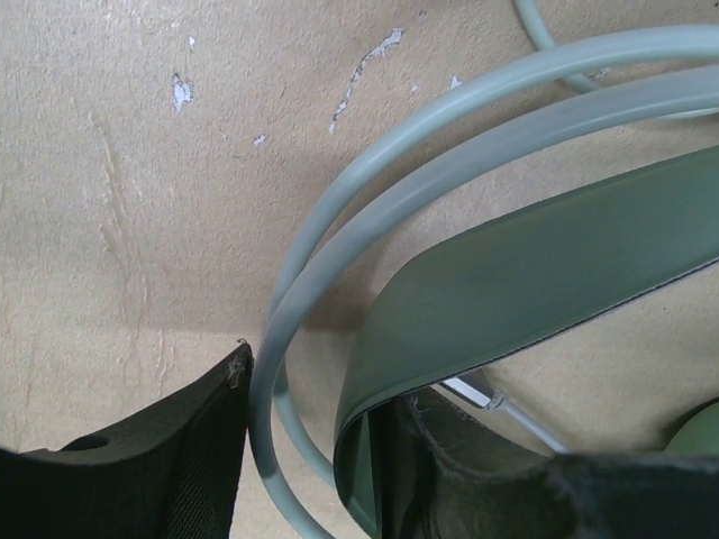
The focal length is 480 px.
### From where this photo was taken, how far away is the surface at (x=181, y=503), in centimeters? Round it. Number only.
7

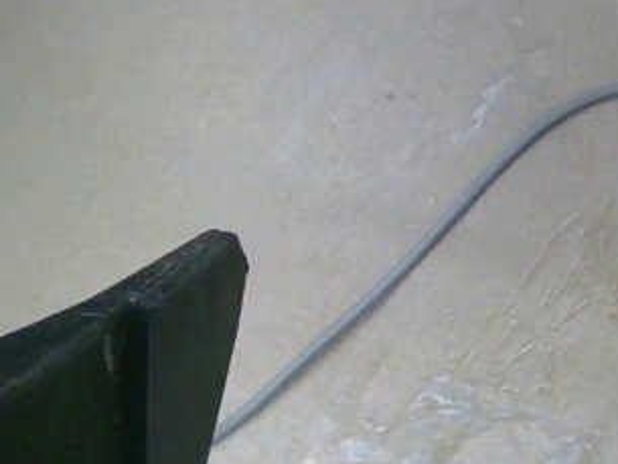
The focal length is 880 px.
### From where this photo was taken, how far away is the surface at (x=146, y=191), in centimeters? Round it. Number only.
35

